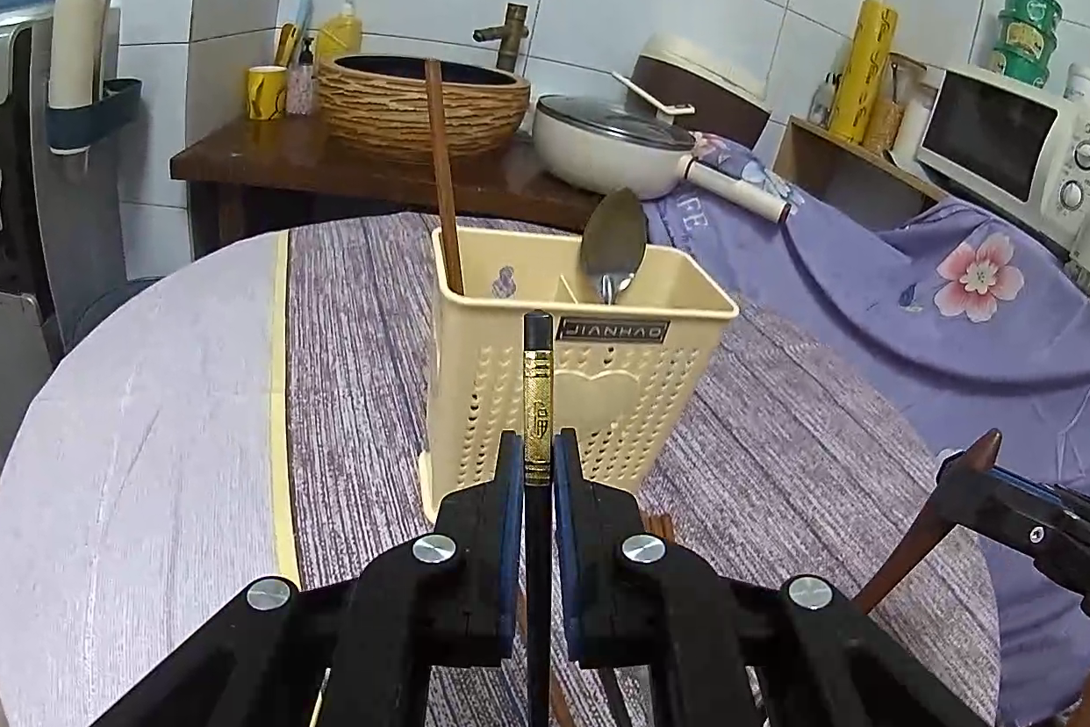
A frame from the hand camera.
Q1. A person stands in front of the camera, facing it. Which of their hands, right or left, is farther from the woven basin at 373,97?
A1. Left

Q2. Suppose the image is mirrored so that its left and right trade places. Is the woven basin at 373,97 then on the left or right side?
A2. Right

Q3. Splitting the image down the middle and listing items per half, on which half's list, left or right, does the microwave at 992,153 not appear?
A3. Left

